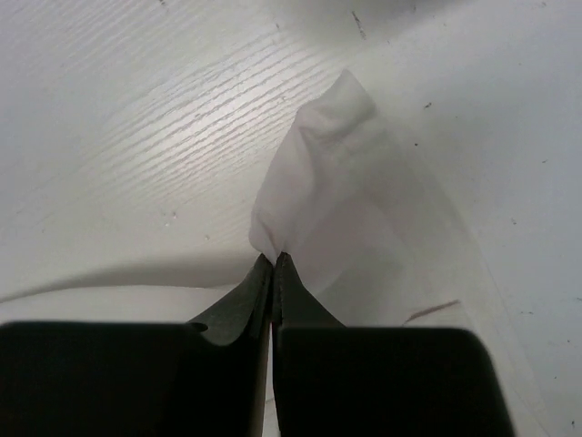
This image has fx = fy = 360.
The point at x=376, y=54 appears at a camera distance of 18 centimetres.
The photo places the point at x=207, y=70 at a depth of 19 centimetres.
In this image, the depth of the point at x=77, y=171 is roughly 20 centimetres.
